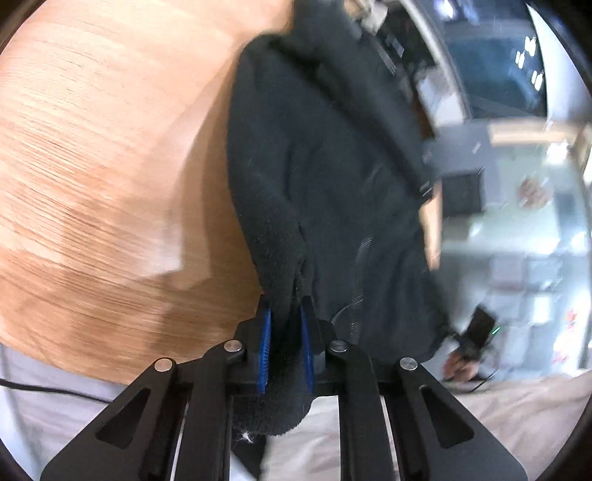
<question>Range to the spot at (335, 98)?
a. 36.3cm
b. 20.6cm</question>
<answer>b</answer>
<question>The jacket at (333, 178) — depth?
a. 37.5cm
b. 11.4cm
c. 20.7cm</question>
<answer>c</answer>
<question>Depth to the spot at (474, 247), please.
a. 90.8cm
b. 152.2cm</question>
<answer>b</answer>
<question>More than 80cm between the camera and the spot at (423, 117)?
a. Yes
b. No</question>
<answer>a</answer>
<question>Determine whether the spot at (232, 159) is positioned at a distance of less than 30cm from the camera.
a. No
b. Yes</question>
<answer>b</answer>
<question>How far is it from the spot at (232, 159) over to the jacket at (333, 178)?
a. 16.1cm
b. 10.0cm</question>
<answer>b</answer>
